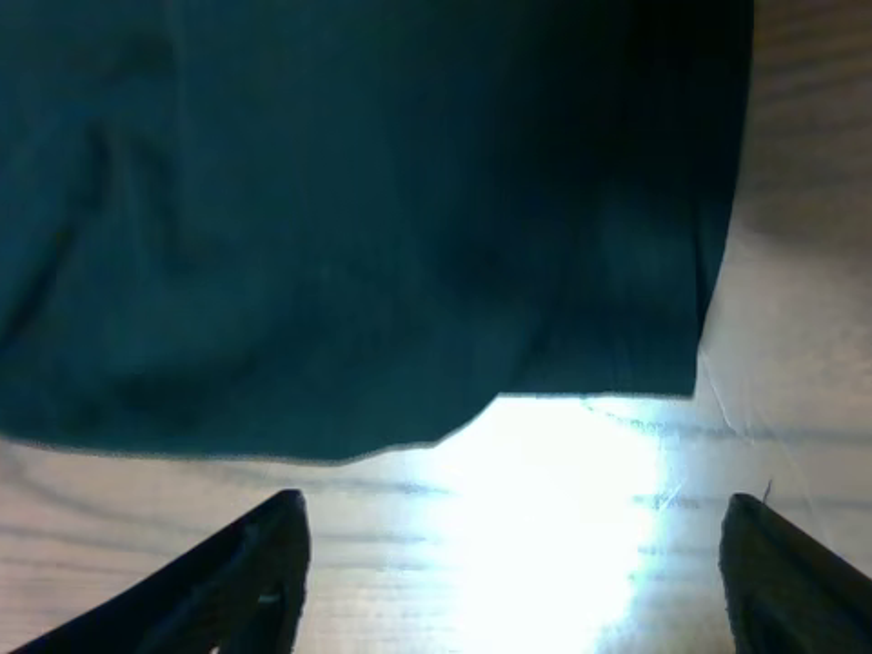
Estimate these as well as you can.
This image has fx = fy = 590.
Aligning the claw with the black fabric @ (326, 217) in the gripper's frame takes 0.06 m to the left and 0.03 m up.
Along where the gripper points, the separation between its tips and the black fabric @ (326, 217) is 0.10 m.
